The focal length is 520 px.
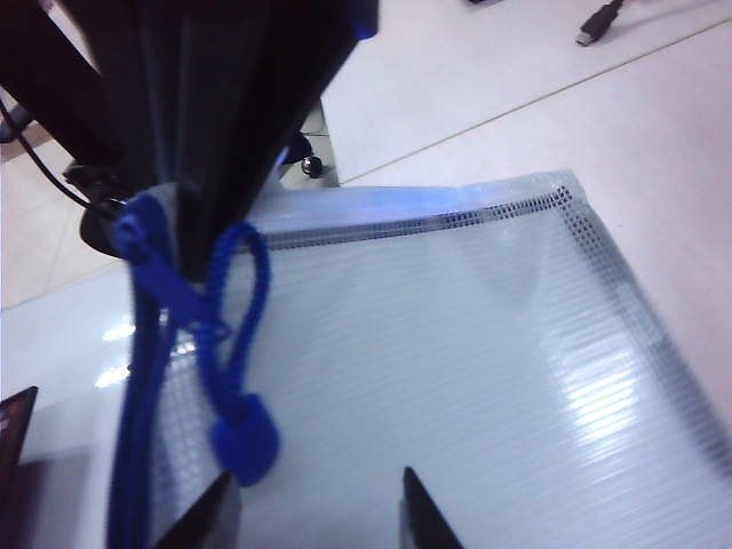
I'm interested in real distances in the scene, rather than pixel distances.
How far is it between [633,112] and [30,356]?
1.932 ft

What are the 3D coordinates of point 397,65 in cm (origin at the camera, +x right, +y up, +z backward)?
(2.8, 23.2, -58.3)

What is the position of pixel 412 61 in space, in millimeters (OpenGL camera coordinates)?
(44, 235, -579)

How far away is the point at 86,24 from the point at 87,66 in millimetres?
263

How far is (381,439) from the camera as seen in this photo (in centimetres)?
27.9

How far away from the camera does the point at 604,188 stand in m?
0.38

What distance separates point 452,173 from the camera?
17.75 inches

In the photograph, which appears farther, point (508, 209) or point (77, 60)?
point (508, 209)

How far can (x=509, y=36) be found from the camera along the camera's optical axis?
1.764 ft

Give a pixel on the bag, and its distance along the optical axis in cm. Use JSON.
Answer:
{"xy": [458, 367], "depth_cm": 30.9}

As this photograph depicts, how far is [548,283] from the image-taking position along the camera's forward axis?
1.146 ft

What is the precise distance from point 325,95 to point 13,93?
33.4cm

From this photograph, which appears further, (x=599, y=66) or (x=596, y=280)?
(x=599, y=66)

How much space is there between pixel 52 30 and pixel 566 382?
37.5cm

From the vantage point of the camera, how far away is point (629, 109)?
0.42 metres

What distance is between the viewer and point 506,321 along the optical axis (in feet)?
1.09

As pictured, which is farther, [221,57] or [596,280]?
[596,280]

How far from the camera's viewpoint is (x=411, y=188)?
0.44 meters
